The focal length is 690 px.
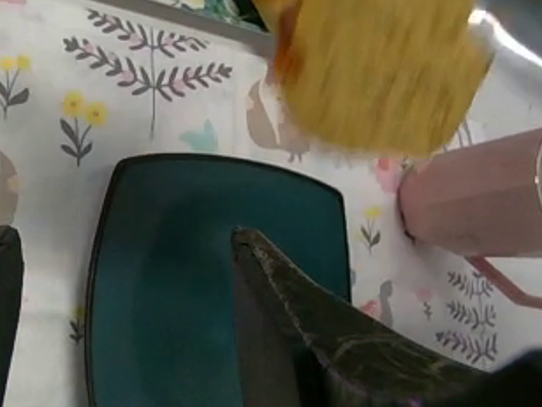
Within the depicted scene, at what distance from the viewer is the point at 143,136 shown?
15.28 inches

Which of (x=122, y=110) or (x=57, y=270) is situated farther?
(x=122, y=110)

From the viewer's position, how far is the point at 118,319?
0.349m

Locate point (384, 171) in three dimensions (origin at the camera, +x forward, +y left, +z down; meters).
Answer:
(0.523, -0.080, -0.024)

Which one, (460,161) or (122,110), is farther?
(460,161)

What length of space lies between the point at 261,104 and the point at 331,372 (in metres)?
0.385

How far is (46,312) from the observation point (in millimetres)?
340

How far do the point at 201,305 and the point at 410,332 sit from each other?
19.3cm

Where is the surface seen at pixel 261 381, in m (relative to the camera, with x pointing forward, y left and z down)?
(0.105, 0.002, 0.026)

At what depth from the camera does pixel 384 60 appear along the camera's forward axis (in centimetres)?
21.8

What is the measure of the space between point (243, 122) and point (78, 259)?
0.472 feet

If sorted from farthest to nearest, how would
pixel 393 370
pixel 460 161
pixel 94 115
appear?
pixel 460 161 → pixel 94 115 → pixel 393 370

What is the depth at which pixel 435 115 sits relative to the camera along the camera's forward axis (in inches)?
9.55

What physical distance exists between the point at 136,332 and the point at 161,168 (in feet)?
0.286

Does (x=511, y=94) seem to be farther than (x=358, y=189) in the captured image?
Yes

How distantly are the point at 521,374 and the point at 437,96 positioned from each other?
20.6 centimetres

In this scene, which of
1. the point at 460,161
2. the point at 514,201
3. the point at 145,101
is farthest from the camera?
the point at 460,161

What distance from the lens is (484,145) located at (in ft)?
1.605

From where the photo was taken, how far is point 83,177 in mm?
360

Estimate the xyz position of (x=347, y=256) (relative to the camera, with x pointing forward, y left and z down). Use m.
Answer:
(0.460, -0.047, 0.033)

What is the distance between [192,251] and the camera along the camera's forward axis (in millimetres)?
387

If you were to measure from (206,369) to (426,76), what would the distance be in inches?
8.82

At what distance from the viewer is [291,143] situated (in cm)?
46.5
